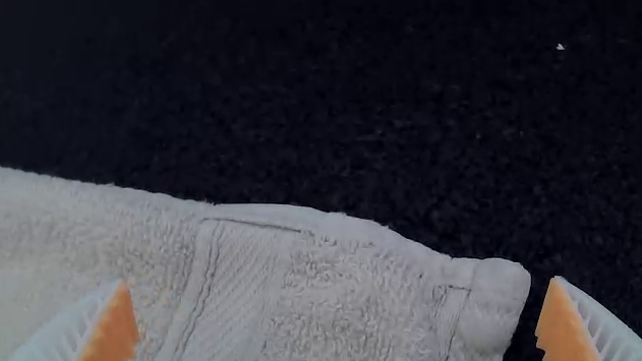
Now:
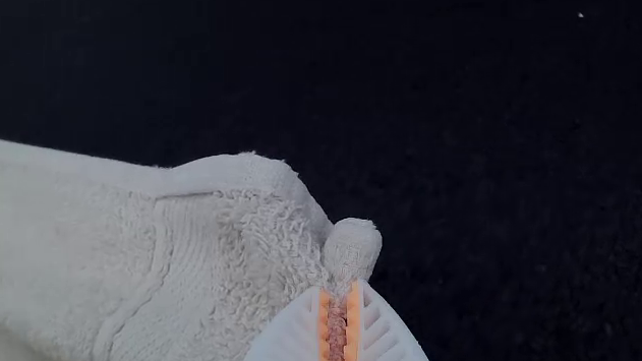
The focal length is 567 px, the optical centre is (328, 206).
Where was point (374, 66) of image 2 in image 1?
[222, 138]
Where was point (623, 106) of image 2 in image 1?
[624, 213]
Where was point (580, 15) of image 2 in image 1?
[558, 49]
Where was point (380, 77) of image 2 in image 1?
[227, 158]
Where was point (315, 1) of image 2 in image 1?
[160, 28]
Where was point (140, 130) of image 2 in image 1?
out of view
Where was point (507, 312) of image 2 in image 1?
out of view
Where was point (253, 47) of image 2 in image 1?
[75, 101]
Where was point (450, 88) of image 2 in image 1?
[334, 182]
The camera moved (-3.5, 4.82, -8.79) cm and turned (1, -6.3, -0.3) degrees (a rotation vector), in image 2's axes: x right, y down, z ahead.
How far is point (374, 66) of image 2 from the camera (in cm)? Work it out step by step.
In image 1: (222, 138)
Lens distortion: small
With the camera's turn undone = (222, 138) rotated by (-1, 6.3, 0.3) degrees = (286, 149)
Disparity in x = 286 - 374 = -88 px
Pixels from centre = 286 - 328 = -42 px
Depth = (focal length × move right - pixels from centre × move ahead) / disparity = (567 × (-3.5) - (-42) × (-8.79)) / (-88) = (-1984.5 - 369.18) / (-88) = -2353.68 / (-88) = 26.7 cm
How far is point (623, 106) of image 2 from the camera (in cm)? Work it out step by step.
In image 1: (624, 213)
Lens distortion: too large to triangulate
Estimated depth ≈ 21.0 cm
